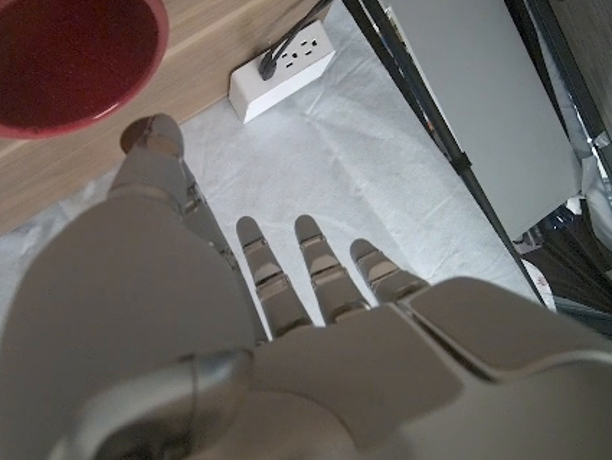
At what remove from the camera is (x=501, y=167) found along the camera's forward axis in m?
1.517

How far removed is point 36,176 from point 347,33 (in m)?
0.487

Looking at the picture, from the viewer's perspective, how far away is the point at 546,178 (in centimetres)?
159.3

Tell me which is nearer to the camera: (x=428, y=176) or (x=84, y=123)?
(x=84, y=123)

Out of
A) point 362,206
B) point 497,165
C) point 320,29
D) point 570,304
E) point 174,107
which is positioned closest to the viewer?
point 174,107

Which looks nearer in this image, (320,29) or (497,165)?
(320,29)

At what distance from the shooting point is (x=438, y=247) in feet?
1.853

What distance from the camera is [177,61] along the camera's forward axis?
1.041ft

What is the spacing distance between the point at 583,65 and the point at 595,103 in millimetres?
143

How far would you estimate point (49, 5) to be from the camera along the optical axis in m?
0.149

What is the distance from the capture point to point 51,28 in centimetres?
15.0

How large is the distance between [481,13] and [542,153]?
0.591 metres

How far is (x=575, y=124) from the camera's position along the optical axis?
1609 mm

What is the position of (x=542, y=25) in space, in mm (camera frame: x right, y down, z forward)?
(907, -735, 1513)

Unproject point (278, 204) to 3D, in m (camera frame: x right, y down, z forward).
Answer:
(-0.045, -0.035, 0.489)

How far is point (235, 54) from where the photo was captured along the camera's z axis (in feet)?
1.260

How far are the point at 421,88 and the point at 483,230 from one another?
0.243 m

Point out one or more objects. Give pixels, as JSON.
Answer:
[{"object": "coin", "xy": [150, 131]}]
